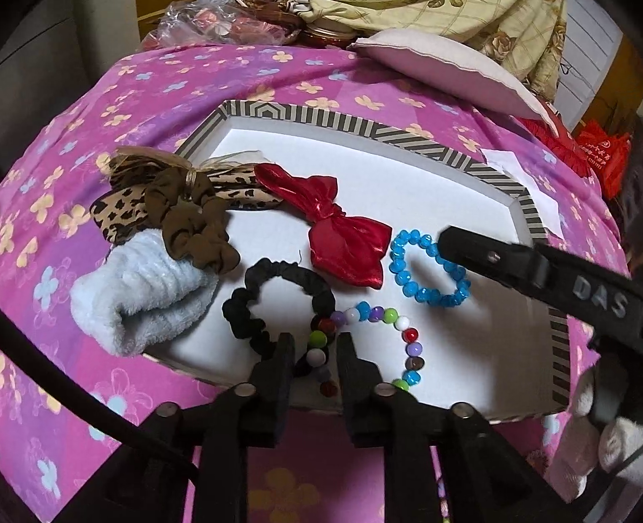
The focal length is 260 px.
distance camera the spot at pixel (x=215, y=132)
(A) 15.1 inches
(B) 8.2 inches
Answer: B
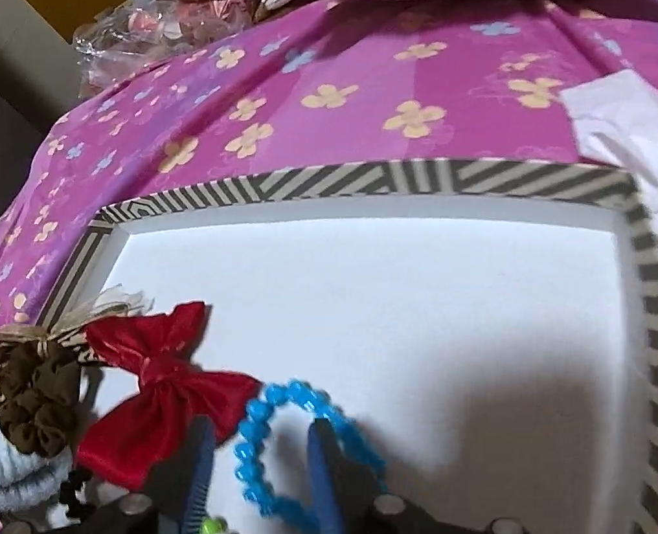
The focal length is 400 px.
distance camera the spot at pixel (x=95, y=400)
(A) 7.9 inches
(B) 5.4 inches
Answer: A
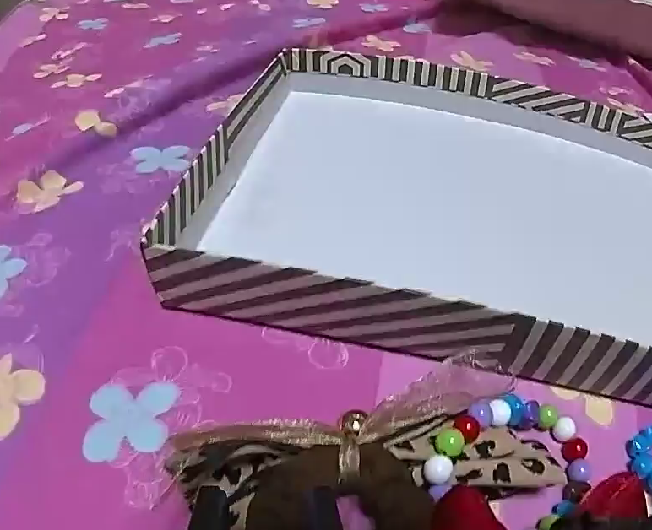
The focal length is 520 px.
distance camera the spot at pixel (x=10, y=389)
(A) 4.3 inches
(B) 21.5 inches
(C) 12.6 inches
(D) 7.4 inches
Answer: D
